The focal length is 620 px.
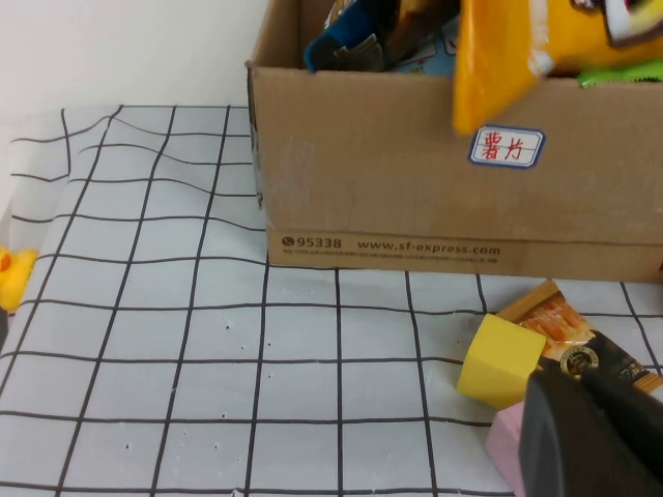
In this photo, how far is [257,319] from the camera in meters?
0.41

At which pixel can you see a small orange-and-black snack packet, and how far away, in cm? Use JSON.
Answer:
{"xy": [558, 322], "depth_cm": 37.6}

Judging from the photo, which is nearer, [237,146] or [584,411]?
[584,411]

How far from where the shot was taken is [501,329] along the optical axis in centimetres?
35.7

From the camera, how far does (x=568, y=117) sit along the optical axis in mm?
334

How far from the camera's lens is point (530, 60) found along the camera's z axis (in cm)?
30.4

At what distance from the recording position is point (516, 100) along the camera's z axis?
1.078ft

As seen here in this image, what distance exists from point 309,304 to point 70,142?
0.29 metres

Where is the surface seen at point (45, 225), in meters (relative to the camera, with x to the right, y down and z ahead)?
(-0.227, -0.025, 0.508)

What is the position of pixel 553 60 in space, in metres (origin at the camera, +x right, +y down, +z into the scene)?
(0.110, -0.096, 0.308)

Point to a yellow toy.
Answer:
[11, 276]

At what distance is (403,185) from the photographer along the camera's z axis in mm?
375

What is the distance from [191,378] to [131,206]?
6.49 inches

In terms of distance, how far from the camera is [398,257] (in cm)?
42.6

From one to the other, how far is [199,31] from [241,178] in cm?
13.3

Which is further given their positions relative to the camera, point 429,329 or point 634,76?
point 429,329

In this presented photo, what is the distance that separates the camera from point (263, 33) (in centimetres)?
36.5

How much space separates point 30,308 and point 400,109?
0.884ft

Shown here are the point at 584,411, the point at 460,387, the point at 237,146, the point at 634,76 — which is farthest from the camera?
the point at 237,146
